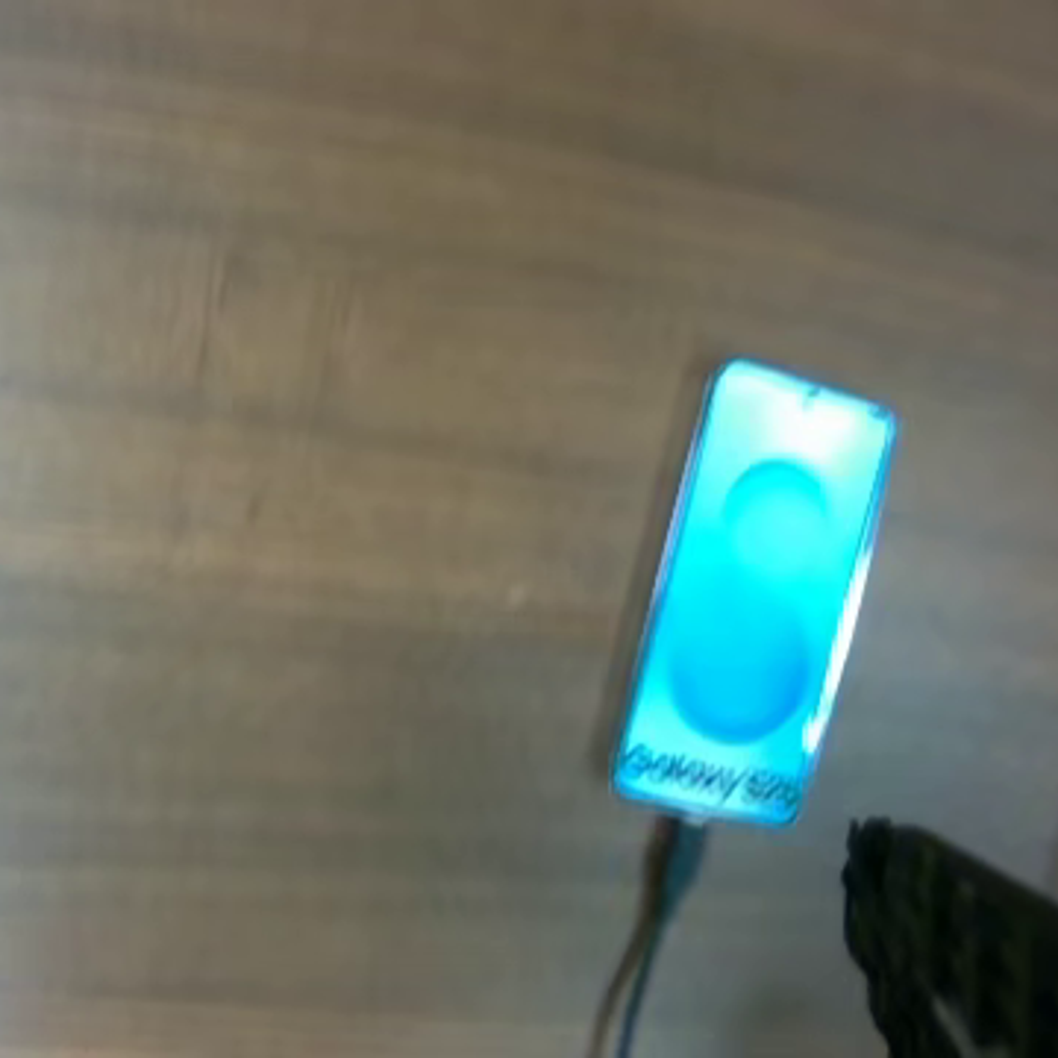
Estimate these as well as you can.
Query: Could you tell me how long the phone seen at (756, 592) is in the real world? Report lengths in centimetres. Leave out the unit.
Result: 14.8
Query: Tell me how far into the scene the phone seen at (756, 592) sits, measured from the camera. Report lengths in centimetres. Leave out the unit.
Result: 31.5
